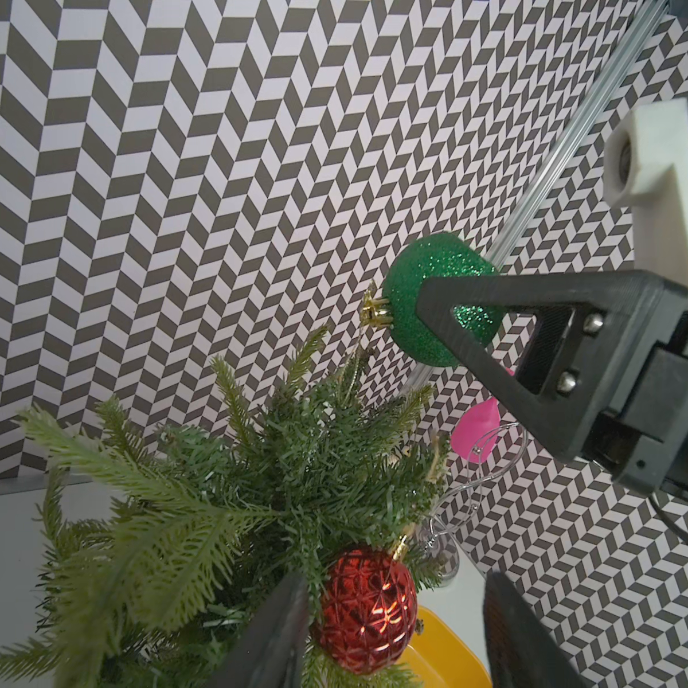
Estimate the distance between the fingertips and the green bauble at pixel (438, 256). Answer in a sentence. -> The distance separating the green bauble at pixel (438, 256) from the fingertips is 11.8 centimetres.
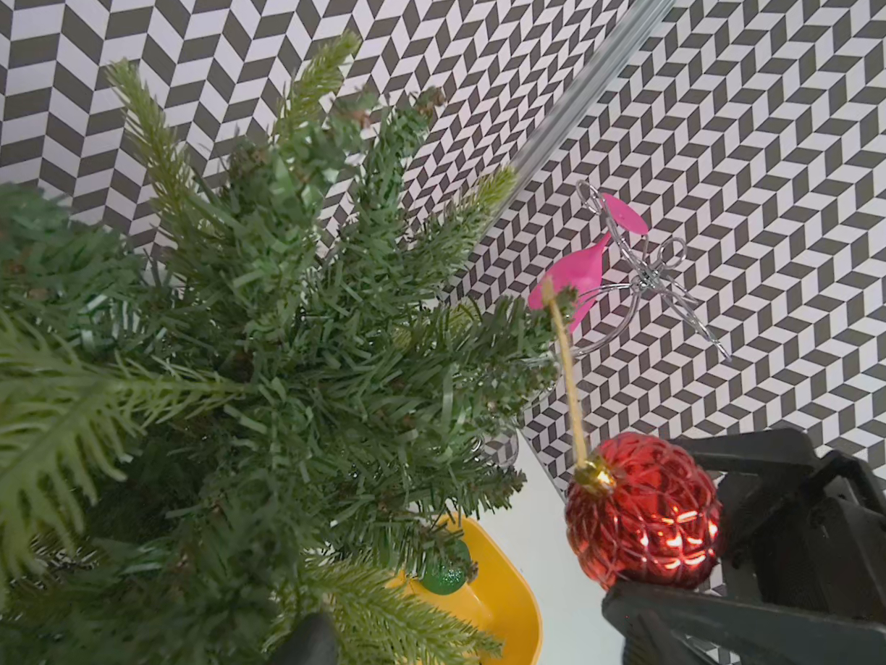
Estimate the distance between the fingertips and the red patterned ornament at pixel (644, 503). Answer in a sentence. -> The distance separating the red patterned ornament at pixel (644, 503) from the fingertips is 9.3 centimetres.
